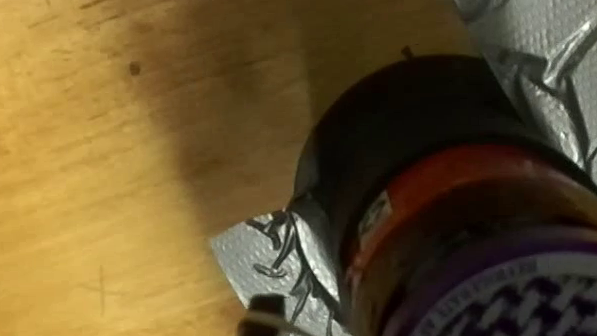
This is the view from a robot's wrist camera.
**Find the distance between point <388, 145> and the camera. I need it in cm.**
Maybe 21.1 cm.

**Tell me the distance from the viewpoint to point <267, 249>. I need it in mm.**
Its depth is about 272 mm.

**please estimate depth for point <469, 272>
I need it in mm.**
Depth: 141 mm.

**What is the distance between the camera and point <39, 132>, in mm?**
263 mm.

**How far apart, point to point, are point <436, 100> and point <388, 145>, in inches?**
Straight line: 1.1 in.

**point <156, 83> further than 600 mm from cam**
Nope.

